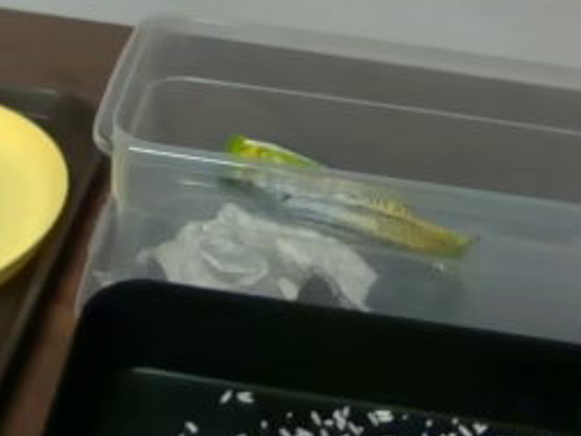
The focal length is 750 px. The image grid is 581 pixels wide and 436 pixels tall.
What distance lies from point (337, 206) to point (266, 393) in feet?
0.270

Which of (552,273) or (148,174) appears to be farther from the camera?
(552,273)

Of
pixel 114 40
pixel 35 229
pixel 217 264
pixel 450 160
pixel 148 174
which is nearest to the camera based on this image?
pixel 148 174

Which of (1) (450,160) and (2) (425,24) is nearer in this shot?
(1) (450,160)

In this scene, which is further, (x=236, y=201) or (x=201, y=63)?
(x=201, y=63)

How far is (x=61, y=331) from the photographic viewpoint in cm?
32.3

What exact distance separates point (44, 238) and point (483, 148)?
0.229 metres

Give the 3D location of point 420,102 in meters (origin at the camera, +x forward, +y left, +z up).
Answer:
(0.388, -0.065, 0.059)

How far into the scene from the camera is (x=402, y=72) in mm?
378

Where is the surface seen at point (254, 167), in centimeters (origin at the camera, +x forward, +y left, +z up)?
(30.0, 1.5, 2.1)

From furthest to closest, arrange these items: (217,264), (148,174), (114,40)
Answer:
1. (114,40)
2. (217,264)
3. (148,174)

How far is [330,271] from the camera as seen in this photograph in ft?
1.093

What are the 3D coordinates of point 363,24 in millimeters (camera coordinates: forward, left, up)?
(589, -56, 153)

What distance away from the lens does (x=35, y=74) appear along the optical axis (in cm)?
49.8

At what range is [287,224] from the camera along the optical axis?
0.324 metres

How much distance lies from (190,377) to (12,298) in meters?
0.088

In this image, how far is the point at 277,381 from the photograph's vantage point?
318 millimetres

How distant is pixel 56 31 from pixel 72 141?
171 millimetres

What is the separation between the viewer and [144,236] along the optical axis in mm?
330

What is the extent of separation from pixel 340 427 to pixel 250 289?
0.218ft

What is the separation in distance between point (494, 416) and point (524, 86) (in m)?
0.164

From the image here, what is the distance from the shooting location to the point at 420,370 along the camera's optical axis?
0.312 metres

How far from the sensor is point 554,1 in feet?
1.902
